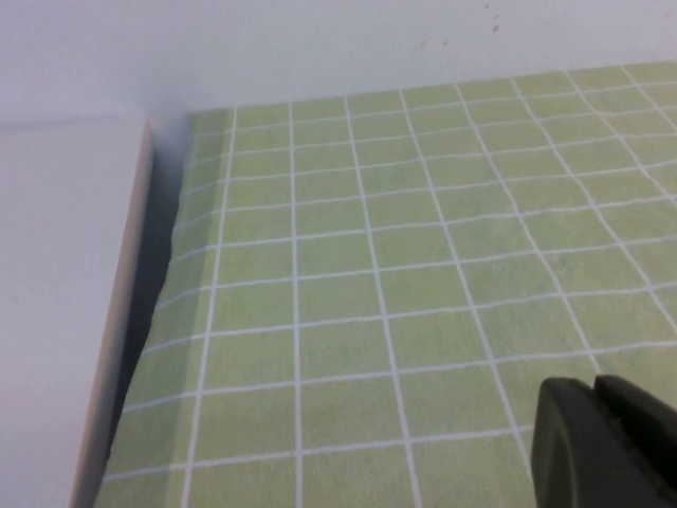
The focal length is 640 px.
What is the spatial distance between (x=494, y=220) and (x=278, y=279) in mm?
152

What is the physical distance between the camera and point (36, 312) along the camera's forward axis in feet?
1.293

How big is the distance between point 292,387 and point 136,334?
0.563ft

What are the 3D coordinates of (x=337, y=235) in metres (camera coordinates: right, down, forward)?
(0.002, -0.018, 0.433)

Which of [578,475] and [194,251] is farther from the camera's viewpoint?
[194,251]

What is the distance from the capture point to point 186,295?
0.395 m

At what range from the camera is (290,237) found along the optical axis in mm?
435

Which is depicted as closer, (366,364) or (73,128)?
(366,364)

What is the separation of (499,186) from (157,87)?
321mm

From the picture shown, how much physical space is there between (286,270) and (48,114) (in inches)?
12.87

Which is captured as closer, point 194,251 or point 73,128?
point 194,251

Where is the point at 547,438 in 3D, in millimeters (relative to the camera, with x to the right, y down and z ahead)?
(35, 29, 105)

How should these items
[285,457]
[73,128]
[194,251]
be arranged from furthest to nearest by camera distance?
[73,128] → [194,251] → [285,457]

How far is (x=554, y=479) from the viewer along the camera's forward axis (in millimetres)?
99

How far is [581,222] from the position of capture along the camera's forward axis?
42.2cm

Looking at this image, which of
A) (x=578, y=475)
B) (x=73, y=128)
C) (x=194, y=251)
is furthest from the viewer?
(x=73, y=128)

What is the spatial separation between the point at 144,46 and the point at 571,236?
0.388m

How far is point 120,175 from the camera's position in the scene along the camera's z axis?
1.707 feet

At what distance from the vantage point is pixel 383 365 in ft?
1.102

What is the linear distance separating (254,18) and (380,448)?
15.75 inches

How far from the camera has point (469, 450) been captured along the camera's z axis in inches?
11.46

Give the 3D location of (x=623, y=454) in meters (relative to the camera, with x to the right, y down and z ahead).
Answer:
(0.037, 0.025, 0.083)

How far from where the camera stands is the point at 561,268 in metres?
0.387
